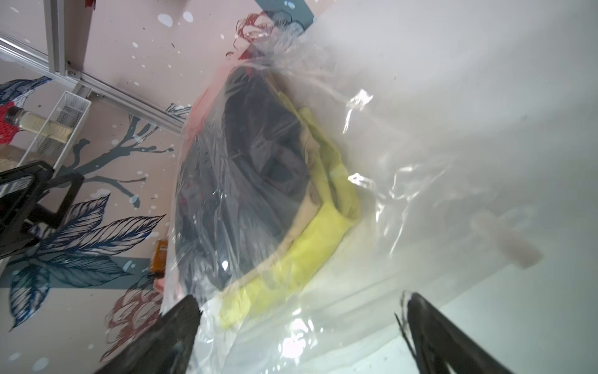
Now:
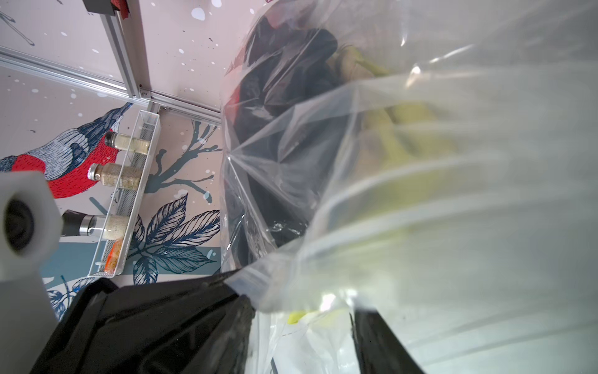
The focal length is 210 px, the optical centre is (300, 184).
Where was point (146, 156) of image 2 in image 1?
[63, 145]
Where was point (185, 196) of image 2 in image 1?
[106, 197]
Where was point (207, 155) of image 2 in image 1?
[142, 156]
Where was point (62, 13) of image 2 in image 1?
out of view
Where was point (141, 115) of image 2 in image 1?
[65, 97]
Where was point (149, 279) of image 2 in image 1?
[35, 294]
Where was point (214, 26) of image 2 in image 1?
[179, 36]
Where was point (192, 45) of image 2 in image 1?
[149, 44]
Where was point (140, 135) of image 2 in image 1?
[57, 118]
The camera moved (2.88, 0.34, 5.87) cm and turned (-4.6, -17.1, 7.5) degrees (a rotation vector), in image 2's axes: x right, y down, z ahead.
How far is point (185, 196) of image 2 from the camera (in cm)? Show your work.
Match in image 1: (106, 197)
Lens distortion: small
With the camera's turn undone = (106, 197) rotated by (4.6, 17.1, -7.5) degrees = (201, 196)
Shift in x = 201 − 185 = 16 px
Pixels from centre = 201 − 300 = -99 px
Depth = (focal length × move right − pixels from centre × move ahead) / shift = (210 × 2.88 − (-99) × 5.87) / 16 = (604.8 − (-581.13)) / 16 = 1185.93 / 16 = 74.1 cm
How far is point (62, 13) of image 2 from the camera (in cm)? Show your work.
Match in image 1: out of view, so can't triangulate
Estimated depth ≈ 52.0 cm
